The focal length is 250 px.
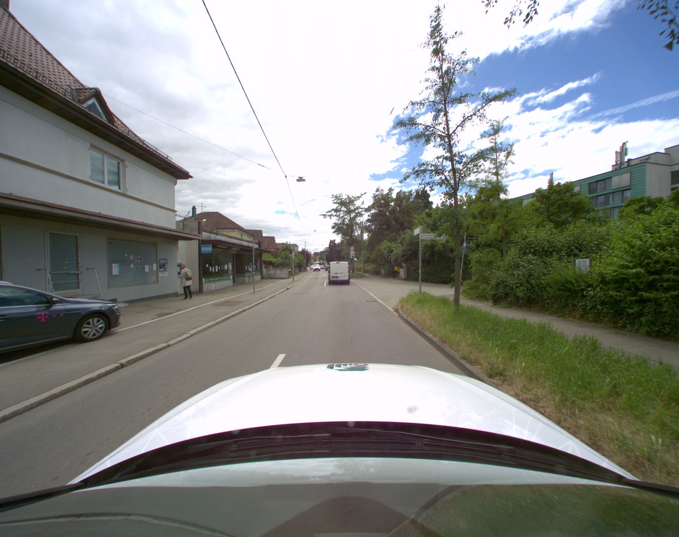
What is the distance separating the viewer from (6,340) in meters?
4.39

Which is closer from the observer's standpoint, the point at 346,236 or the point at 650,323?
the point at 650,323

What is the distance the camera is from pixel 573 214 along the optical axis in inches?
894

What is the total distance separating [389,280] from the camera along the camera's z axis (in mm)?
25950

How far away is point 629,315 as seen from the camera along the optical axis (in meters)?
5.52

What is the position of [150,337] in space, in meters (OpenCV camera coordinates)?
(-4.81, 1.71, 6.30)

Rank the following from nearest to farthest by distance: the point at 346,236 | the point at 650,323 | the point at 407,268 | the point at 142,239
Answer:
the point at 650,323
the point at 142,239
the point at 407,268
the point at 346,236

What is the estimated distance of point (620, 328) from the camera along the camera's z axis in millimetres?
5529

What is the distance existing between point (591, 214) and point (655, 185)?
124 feet

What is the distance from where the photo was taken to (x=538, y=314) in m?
7.60

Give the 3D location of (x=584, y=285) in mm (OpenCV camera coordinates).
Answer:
(6212, 475, 6570)

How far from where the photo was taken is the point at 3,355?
440 cm

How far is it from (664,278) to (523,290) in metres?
3.83

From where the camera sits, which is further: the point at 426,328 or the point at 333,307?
the point at 333,307

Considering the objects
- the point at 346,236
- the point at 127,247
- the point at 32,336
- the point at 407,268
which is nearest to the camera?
the point at 32,336

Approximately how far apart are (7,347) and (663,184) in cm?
7381

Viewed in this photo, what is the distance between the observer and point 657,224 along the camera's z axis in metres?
5.10

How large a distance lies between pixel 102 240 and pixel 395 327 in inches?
431

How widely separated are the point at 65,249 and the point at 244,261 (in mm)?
16001

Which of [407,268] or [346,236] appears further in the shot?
[346,236]

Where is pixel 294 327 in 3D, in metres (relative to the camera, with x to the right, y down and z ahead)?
(-1.34, 1.61, 6.87)

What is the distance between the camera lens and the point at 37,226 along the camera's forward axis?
7.32 m

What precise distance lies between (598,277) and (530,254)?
329 cm
